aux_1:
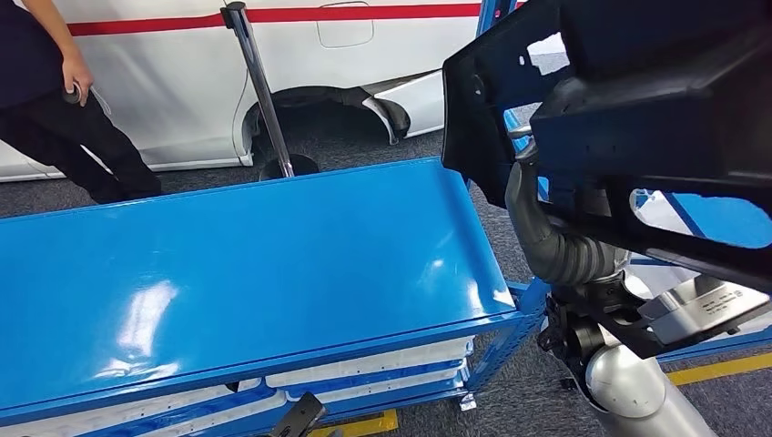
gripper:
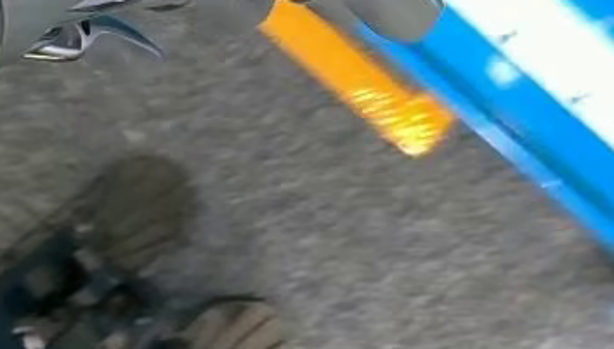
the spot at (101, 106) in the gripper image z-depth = 676 millimeters
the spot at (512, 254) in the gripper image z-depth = 739 millimeters
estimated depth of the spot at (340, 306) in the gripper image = 720 millimeters
